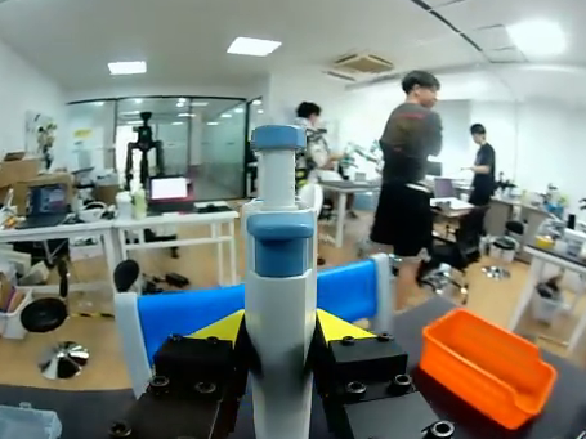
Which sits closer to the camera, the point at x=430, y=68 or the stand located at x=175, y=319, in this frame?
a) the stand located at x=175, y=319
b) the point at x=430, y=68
a)
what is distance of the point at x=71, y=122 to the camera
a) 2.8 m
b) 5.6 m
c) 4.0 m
c)
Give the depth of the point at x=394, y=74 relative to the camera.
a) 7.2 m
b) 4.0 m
b)
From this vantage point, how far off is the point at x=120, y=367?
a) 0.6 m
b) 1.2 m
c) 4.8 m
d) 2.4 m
b)
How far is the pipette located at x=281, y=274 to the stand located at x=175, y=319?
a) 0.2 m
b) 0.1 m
a)
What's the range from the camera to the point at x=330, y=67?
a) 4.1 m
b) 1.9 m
a)
